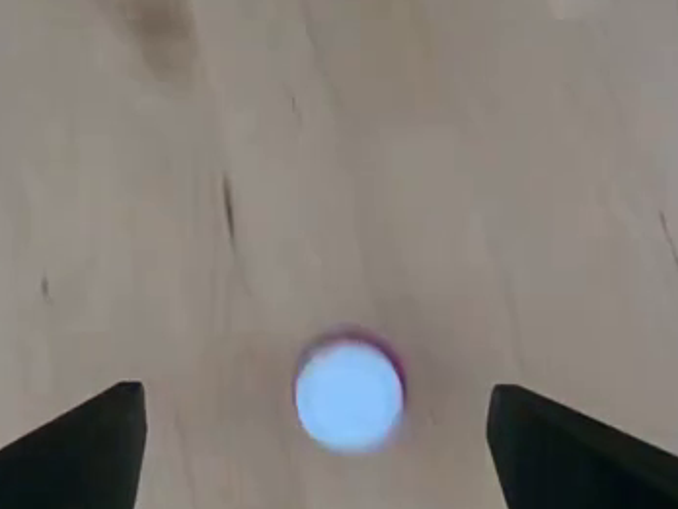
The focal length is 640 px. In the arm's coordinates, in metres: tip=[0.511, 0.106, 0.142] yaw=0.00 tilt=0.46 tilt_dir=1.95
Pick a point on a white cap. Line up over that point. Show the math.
White cap: at (347, 389)
Spot straight below the gripper: (341, 391)
Gap right in the image ≈ 0.001 m
Gap up in the image ≈ 0.000 m
Image right, in the arm's axes = (cos(yaw), sin(yaw)) = (cos(0.00), sin(0.00)) = (1.000, 0.000)
Image up, in the arm's axes = (-sin(yaw), cos(yaw)) = (0.000, 1.000)
Move = gap right × image right + gap up × image up = 0.001 × (1.000, 0.000) + 0.000 × (0.000, 1.000) = (0.001, 0.000) m
Goal = tip + move = (0.511, 0.106) + (0.001, 0.000) = (0.512, 0.106) m
Distance to move = √(0.001² + 0.000²) = 0.001 m
Lined up already (within 0.02 m)? 0.001 < 0.02, so yes
